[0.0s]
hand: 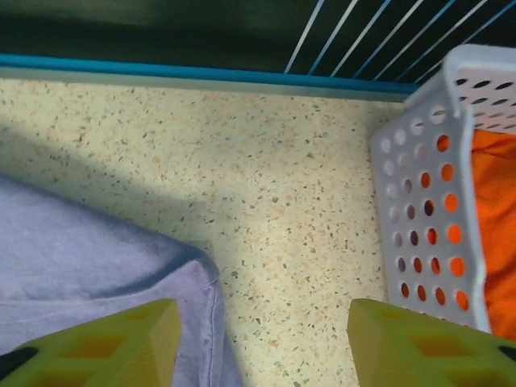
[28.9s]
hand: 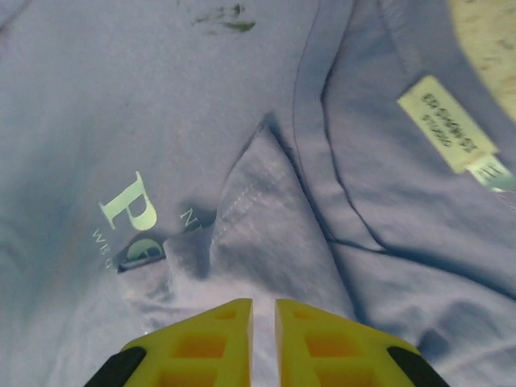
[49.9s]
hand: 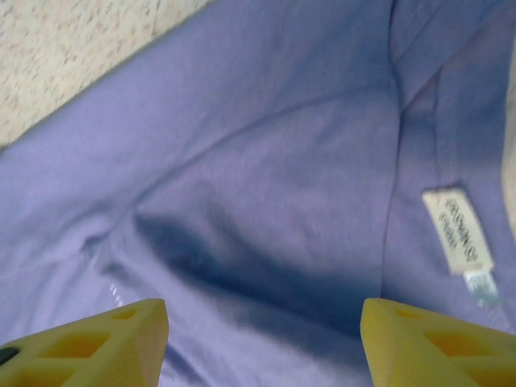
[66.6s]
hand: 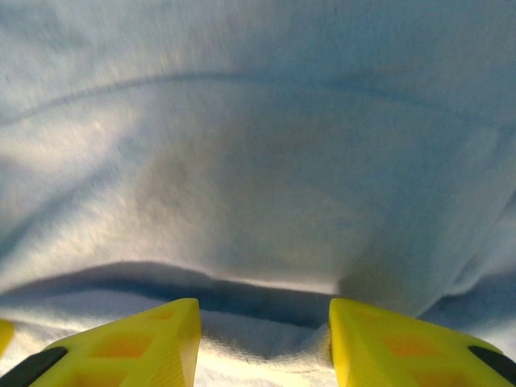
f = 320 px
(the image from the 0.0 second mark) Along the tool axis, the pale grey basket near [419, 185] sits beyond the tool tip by 3.4 in.
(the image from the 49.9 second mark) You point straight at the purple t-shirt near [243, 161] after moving 0.4 in left and 0.5 in up.
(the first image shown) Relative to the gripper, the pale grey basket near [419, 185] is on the right.
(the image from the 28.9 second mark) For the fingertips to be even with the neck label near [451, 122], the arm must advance 2.4 in.
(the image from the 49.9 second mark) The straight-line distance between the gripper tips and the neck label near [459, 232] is 3.9 in.
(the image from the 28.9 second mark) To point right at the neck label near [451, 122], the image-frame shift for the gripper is up.
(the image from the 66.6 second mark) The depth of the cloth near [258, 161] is 3.3 in.
